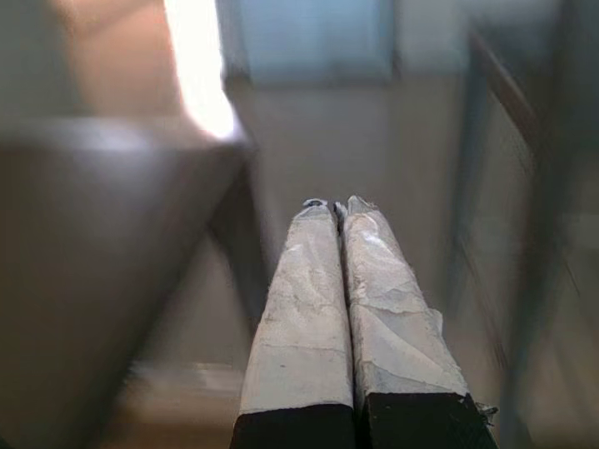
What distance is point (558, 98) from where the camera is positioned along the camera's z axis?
1.551ft

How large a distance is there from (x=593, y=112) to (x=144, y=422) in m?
0.837

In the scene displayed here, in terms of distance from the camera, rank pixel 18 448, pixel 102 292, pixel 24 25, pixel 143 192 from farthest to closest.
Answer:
pixel 24 25 → pixel 143 192 → pixel 102 292 → pixel 18 448

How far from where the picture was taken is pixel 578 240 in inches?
49.86

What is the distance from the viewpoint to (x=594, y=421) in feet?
2.899

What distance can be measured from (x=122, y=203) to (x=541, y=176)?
1.256 ft

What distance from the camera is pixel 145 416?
3.129 ft

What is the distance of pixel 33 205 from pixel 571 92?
459 millimetres

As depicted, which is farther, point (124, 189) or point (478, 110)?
point (478, 110)

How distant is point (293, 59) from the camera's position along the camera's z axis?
218.5cm

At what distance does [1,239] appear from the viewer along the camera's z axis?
392 millimetres

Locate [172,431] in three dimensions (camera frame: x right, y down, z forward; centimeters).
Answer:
(-22.0, 36.2, 92.0)

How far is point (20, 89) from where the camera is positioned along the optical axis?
108.1 cm

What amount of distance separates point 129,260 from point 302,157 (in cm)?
144.0

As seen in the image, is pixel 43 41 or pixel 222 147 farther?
pixel 43 41

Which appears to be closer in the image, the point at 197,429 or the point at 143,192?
the point at 143,192

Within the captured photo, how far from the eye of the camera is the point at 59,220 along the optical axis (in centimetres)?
40.8

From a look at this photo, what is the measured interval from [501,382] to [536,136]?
1.088 feet

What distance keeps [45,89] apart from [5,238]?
2.922 ft

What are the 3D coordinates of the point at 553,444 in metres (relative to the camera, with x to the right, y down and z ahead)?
(0.409, 0.354, 0.856)

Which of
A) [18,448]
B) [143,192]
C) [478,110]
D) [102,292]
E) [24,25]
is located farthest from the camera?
[24,25]

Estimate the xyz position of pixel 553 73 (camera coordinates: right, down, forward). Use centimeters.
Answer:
(21.4, -12.7, 46.4)

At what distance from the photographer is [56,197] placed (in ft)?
1.442
